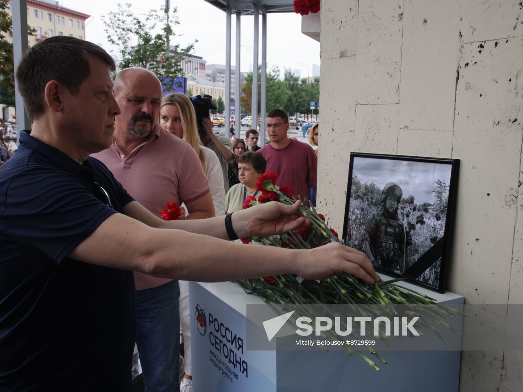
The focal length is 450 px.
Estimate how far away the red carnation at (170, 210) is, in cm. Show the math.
Endpoints: (160, 212), (181, 212)
True size ≈ 9.3 cm
Apparent size = 181 - 160 = 21 px
Distance from the camera = focal length * true size / apparent size = 450 * 9.3 / 21 = 199.3 cm
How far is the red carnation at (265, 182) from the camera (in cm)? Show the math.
Endpoints: (255, 187), (278, 187)
True size ≈ 9.8 cm
Apparent size = 278 - 255 = 23 px
Distance from the camera = focal length * true size / apparent size = 450 * 9.8 / 23 = 191.7 cm
